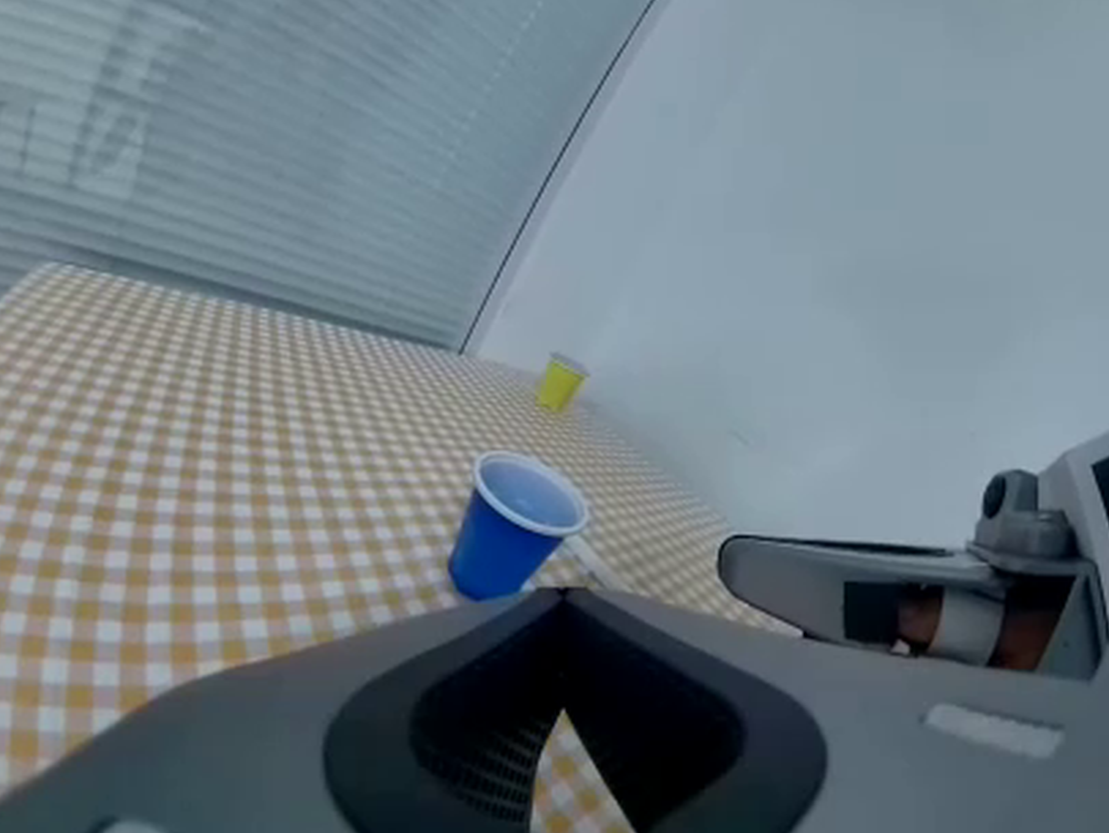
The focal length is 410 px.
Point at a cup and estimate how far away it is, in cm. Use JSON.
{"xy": [503, 531], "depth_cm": 21.1}
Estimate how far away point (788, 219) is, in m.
0.604
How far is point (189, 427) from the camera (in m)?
0.223
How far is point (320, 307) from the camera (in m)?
0.531
